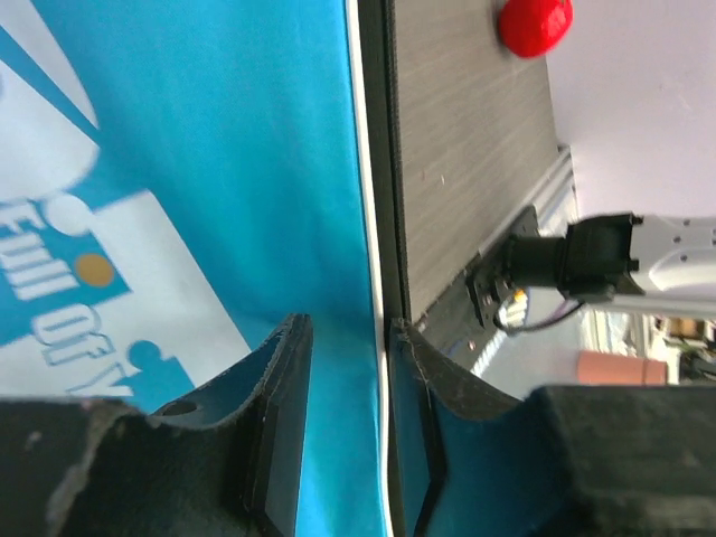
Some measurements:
Question: Left/right offset of the blue fabric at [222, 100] with respect to the end effector in cm? Answer in JSON. Positive means right.
Answer: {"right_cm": -4.0}

Question: Would the hand remain short of the blue fabric following a 2 cm forward move along its axis? Answer in JSON.
Answer: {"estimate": true}

